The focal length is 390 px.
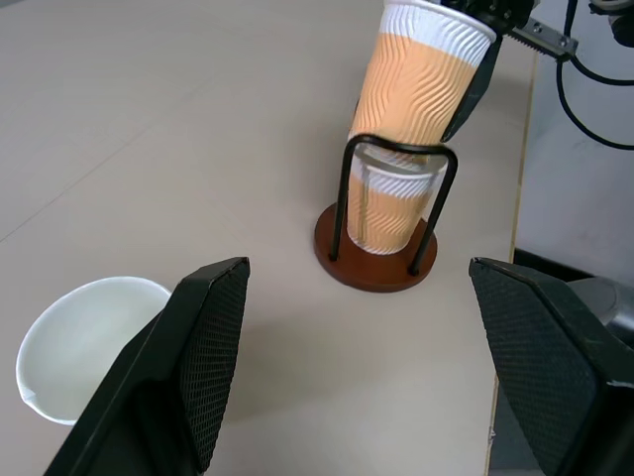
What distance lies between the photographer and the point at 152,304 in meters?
0.207

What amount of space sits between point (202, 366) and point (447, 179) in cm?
21.1

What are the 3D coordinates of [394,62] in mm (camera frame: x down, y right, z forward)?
(-98, 43, 215)

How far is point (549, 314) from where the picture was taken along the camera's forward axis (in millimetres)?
70

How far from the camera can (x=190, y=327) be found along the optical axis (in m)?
0.067

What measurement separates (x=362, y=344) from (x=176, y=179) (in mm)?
218

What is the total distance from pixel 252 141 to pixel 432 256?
20.9 centimetres

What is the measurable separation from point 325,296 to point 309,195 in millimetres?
101

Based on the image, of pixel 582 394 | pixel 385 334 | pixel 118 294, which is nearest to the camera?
pixel 582 394

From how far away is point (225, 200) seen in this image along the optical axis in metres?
0.335

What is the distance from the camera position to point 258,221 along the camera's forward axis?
12.65 inches

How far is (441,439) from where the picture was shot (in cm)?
22.4

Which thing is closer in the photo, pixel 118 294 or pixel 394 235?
pixel 118 294

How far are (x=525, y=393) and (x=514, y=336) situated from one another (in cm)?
1.1

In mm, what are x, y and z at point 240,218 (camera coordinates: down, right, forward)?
(-17, -63, 322)

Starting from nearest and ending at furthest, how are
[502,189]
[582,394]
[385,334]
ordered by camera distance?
[582,394], [385,334], [502,189]

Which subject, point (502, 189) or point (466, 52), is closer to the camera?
point (466, 52)

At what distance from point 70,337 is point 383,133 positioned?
20.0cm

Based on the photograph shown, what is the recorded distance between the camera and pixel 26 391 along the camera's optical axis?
16.1 centimetres

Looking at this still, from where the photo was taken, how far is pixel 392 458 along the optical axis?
0.216 m

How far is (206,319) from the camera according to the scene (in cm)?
7.3

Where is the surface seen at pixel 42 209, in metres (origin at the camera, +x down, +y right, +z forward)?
(-0.025, -0.228, 0.320)

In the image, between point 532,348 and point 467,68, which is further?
point 467,68
